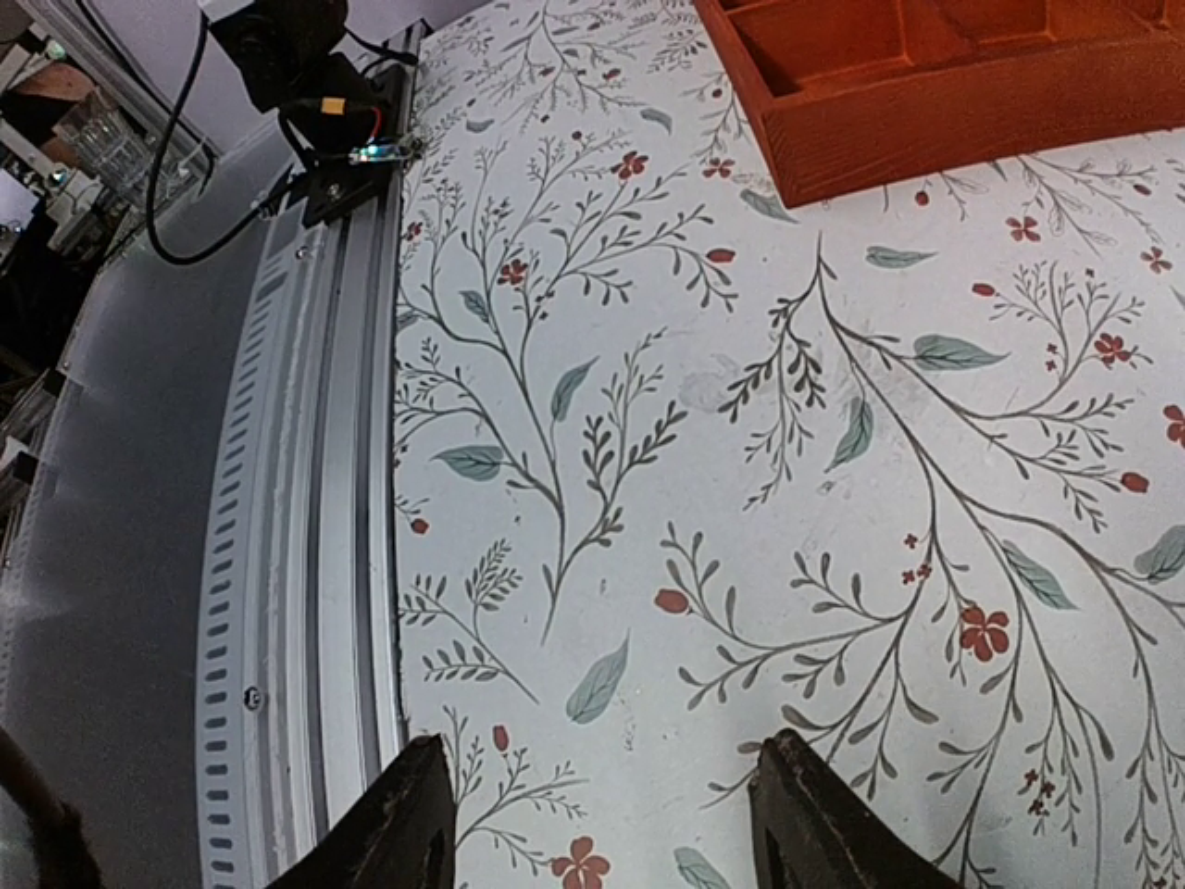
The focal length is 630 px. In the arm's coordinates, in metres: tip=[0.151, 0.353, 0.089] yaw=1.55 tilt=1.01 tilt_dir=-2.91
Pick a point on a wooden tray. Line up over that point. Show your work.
Wooden tray: pixel (865, 93)
Where the gripper would land: (711, 761)
Gap right in the image: about 0.092 m
Gap up in the image: about 0.192 m
Image right, in the arm's axes = (cos(yaw), sin(yaw)) = (cos(1.55), sin(1.55)) = (0.021, 1.000)
Image up, in the arm's axes = (-sin(yaw), cos(yaw)) = (-1.000, 0.021)
Move = gap right * image right + gap up * image up = 0.092 * (0.021, 1.000) + 0.192 * (-1.000, 0.021) = (-0.190, 0.096) m
Goal = tip + move = (0.151, 0.353) + (-0.190, 0.096) = (-0.039, 0.449) m
Length of the move = sqrt((-0.190)^2 + 0.096^2) = 0.213 m
Already lined up (within 0.02 m)? 0.213 >= 0.02, so no
